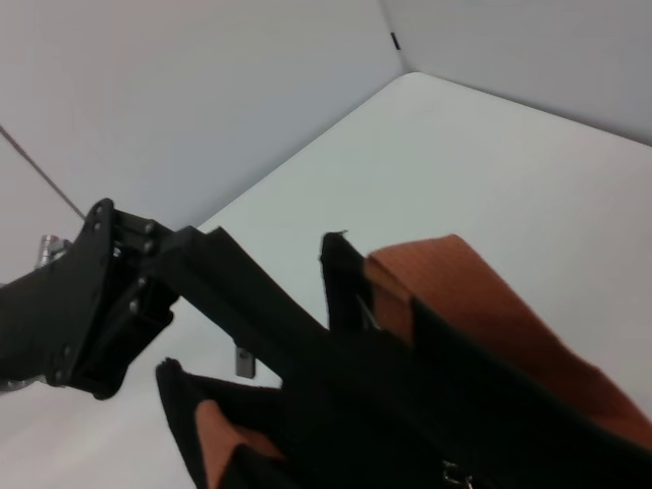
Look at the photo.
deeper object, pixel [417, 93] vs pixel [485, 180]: pixel [417, 93]
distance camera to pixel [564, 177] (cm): 51
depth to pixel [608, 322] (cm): 40
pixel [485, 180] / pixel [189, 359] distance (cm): 32
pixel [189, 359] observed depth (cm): 58
